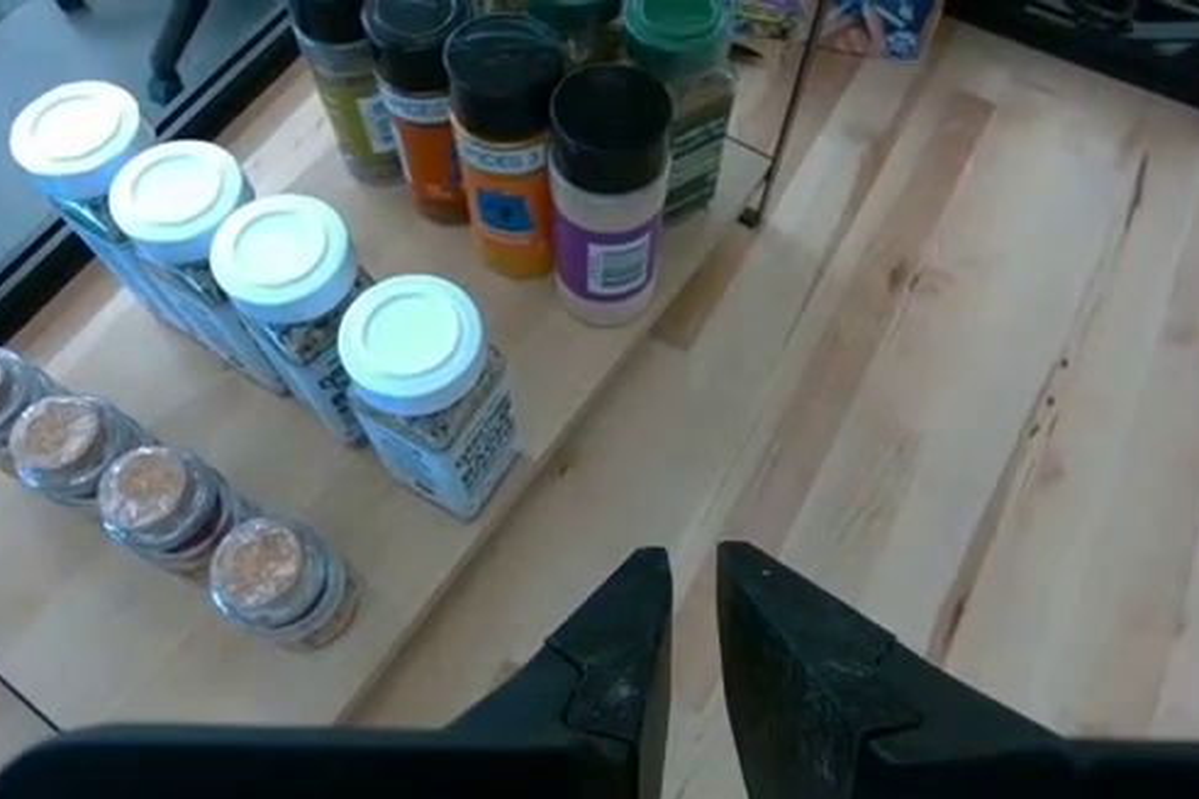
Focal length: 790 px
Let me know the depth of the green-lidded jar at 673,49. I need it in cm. 30.1 centimetres
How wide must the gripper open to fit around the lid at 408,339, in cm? 4.4 centimetres
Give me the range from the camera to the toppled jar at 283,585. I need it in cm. 26.3 centimetres
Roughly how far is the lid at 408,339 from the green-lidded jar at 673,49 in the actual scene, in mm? 157 millimetres
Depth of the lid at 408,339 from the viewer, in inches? 9.7 inches
